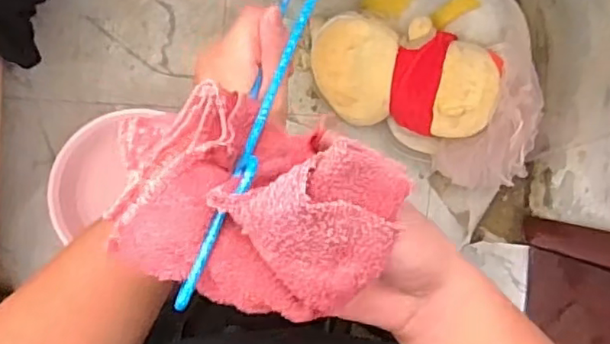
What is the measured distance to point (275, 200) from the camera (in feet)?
0.734

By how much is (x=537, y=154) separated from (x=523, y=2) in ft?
1.210

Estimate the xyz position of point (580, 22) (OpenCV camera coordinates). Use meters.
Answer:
(0.588, -0.318, 1.203)

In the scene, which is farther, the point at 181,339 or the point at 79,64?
the point at 79,64

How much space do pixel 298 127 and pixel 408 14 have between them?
1.243 feet

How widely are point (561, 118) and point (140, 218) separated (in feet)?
4.081

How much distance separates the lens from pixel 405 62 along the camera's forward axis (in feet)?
4.064

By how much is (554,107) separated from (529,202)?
0.868 ft

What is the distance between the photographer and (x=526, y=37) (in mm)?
1293

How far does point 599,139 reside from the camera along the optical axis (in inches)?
46.05

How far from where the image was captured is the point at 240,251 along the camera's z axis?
26.1 cm

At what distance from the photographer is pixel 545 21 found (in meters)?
1.325

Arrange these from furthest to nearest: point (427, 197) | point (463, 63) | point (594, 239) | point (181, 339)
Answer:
point (427, 197), point (594, 239), point (463, 63), point (181, 339)

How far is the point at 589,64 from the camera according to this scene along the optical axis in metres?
1.187

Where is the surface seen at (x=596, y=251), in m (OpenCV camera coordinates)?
(0.683, 0.187, 1.323)

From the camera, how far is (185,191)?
0.248 meters

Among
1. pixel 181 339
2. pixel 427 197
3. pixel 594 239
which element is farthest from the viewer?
pixel 427 197

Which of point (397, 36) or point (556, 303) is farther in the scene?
point (556, 303)

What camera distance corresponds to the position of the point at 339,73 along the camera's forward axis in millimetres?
1266

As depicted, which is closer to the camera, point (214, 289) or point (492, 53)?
point (214, 289)

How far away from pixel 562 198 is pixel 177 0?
1011mm

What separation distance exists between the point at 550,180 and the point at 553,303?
0.321 m

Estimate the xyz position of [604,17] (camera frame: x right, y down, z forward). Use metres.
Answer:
(0.599, -0.309, 1.126)
